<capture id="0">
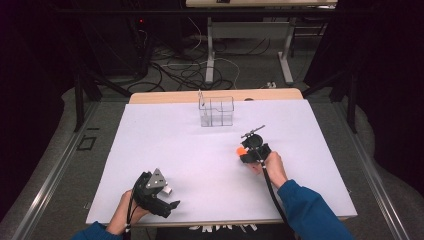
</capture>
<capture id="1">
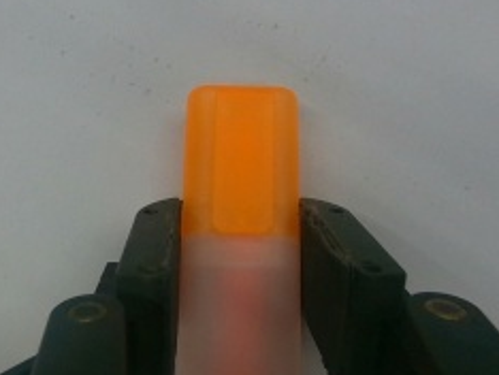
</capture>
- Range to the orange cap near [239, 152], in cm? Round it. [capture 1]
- 9 cm
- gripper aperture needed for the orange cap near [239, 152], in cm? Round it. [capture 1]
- 2 cm
